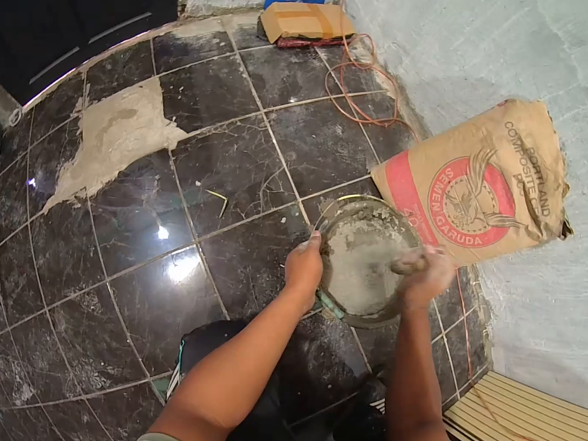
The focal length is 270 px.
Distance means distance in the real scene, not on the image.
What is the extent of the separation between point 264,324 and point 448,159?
54.3 centimetres

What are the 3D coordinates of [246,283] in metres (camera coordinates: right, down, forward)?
(-0.128, 0.168, 0.691)

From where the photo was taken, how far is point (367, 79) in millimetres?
906

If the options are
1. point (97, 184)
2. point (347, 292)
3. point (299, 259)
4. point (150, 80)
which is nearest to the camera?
point (299, 259)

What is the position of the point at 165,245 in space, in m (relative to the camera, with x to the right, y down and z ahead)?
(-0.354, 0.066, 0.670)

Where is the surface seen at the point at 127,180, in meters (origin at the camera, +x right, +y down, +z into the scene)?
(-0.501, -0.126, 0.677)

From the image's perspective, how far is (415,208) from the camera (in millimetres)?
648

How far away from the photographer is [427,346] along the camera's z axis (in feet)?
1.199

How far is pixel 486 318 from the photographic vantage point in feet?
2.695

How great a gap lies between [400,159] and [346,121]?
252mm

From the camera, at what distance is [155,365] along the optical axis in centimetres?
59.3

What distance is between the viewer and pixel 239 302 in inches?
26.69

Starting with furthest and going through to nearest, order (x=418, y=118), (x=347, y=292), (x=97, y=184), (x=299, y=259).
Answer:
(x=418, y=118)
(x=97, y=184)
(x=347, y=292)
(x=299, y=259)

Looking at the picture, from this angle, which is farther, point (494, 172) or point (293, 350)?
point (293, 350)

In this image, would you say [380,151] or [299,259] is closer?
[299,259]

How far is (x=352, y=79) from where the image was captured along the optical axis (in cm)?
88.6

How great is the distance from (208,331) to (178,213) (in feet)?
1.294

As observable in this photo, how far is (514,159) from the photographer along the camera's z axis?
40.4cm

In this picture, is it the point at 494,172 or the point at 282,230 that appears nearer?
the point at 494,172

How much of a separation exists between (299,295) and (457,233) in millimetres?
440

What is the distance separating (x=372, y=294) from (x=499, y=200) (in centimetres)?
37.5

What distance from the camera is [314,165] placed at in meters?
0.786

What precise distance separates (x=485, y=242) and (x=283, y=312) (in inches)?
20.25
